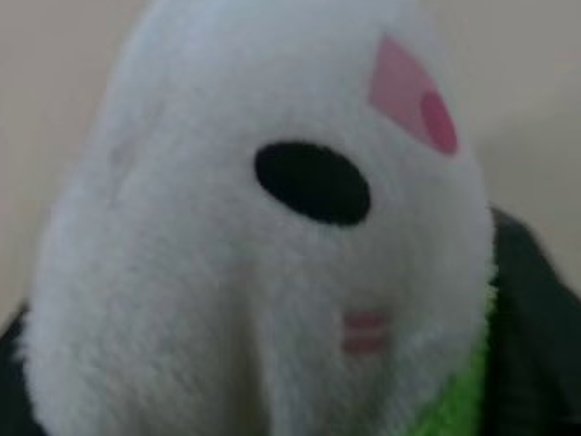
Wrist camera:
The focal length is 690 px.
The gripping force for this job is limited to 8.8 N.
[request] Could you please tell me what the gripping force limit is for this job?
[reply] 8.8 N
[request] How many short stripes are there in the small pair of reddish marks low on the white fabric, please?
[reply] Two stripes
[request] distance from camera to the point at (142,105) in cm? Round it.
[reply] 7
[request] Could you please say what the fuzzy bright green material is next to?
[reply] The fuzzy bright green material is next to the white plush fabric, at the lower right.
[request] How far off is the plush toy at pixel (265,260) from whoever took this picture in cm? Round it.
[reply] 6
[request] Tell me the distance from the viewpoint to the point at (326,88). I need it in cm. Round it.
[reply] 6
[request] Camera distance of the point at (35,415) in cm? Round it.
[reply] 6
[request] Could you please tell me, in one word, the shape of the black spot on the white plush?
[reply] Oval
